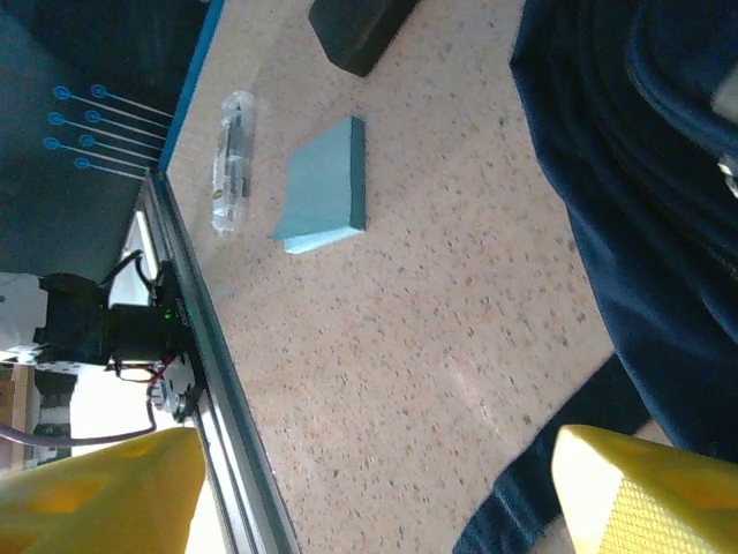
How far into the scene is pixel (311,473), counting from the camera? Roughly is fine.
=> 30 cm or so.
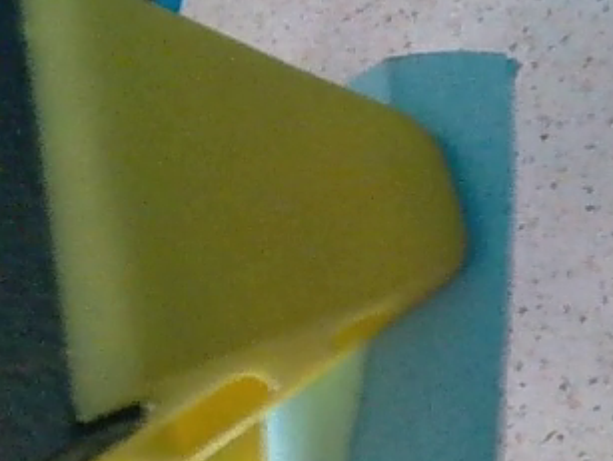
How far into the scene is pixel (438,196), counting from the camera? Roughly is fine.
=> 7 cm or so.
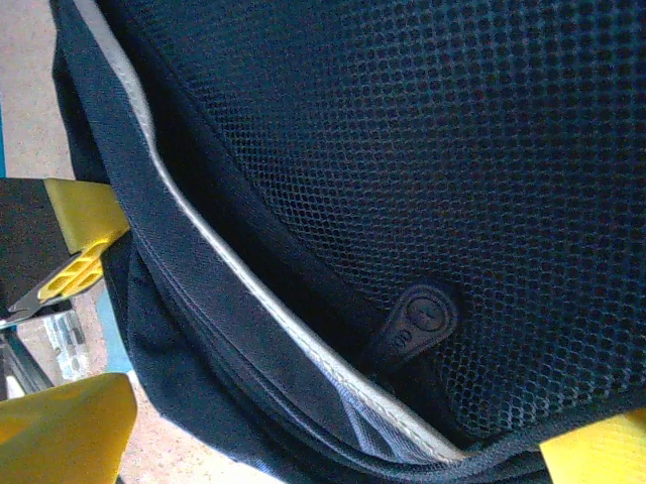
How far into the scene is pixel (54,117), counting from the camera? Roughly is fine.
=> 38 cm or so.
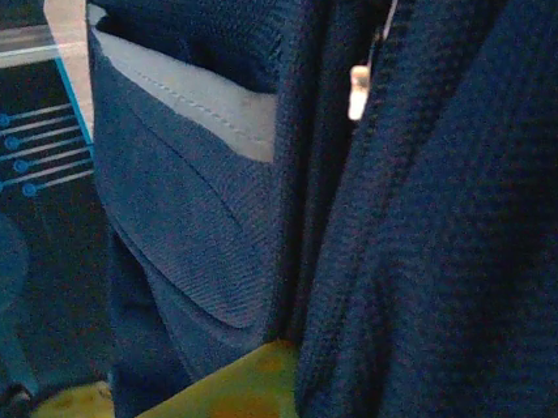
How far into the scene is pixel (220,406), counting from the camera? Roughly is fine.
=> 7 cm or so.
